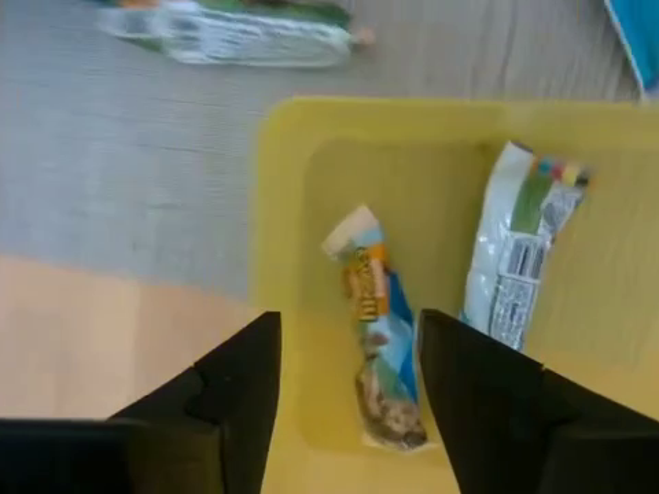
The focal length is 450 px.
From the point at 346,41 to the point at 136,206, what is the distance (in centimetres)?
13.9

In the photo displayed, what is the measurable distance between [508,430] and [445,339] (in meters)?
0.023

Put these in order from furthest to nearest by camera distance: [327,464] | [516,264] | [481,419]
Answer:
[327,464], [516,264], [481,419]

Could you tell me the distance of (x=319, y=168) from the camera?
0.222 m

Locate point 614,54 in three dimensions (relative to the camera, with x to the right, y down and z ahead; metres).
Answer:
(0.126, -0.086, 0.208)

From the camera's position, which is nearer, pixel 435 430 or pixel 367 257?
pixel 367 257

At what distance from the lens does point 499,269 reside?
194mm

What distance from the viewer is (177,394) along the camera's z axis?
0.063m

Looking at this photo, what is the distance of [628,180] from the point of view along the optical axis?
0.214m

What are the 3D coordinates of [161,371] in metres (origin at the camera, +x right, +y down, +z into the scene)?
(-0.098, 0.072, 0.249)

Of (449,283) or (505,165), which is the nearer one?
(505,165)

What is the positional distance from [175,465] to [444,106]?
206 millimetres

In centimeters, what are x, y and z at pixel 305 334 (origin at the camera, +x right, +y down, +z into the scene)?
(-1.3, 4.7, 23.7)

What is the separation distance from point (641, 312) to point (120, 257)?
268 mm

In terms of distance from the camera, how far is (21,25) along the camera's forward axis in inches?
9.05

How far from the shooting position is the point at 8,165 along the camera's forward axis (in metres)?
0.241

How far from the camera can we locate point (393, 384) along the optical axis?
0.696ft

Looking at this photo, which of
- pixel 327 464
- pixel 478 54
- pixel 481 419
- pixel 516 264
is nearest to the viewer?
pixel 481 419

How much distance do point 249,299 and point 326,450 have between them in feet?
0.308

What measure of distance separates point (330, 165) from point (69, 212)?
5.94 inches

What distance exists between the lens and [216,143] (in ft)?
0.750

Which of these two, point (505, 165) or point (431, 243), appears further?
point (431, 243)

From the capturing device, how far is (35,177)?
241 mm
